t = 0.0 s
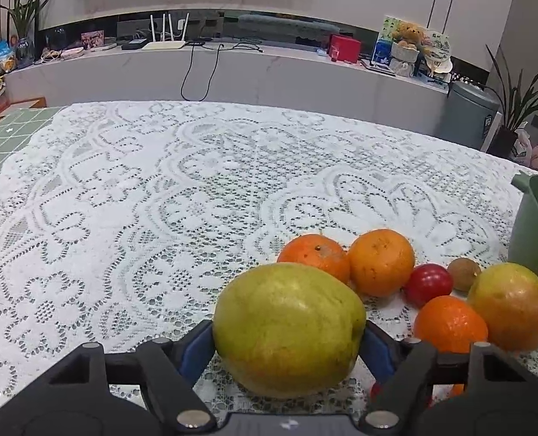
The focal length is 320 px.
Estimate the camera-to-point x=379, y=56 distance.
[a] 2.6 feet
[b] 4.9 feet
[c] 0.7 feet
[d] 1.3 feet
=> b
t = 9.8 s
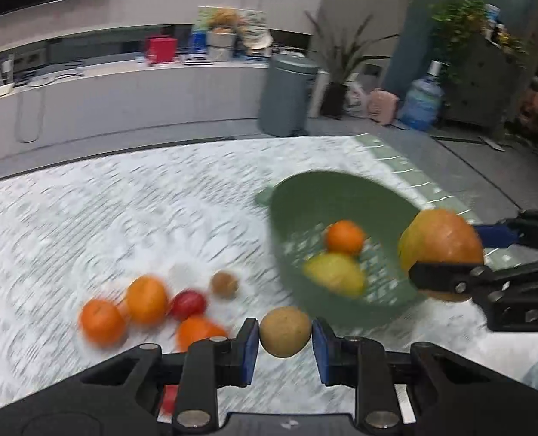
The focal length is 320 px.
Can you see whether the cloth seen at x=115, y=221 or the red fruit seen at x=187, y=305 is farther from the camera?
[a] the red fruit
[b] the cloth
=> b
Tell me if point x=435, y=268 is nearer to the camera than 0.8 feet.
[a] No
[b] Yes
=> b
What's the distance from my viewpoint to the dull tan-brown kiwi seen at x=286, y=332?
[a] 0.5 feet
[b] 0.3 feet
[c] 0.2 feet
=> a
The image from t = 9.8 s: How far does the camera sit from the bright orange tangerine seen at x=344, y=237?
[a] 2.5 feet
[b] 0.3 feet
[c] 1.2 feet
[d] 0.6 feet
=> c
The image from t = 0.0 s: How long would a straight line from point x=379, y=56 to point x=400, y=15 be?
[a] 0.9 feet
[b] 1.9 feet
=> a
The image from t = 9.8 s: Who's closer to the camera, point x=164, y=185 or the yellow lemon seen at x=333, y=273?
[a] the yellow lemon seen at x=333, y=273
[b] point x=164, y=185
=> a
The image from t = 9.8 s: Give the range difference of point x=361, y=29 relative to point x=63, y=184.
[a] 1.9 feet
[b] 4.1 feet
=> b
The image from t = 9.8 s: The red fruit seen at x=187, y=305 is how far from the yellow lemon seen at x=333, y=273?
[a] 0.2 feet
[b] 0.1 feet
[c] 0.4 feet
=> c
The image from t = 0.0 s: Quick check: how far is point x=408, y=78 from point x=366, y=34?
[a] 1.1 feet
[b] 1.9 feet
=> a
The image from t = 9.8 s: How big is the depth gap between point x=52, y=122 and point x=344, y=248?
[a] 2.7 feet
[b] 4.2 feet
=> a
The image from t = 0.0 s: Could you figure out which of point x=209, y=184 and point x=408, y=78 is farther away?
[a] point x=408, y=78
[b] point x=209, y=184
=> a
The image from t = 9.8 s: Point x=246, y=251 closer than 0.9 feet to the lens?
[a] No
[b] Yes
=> a
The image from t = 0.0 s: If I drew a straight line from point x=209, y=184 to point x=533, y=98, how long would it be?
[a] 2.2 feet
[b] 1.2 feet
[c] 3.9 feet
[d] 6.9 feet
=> d
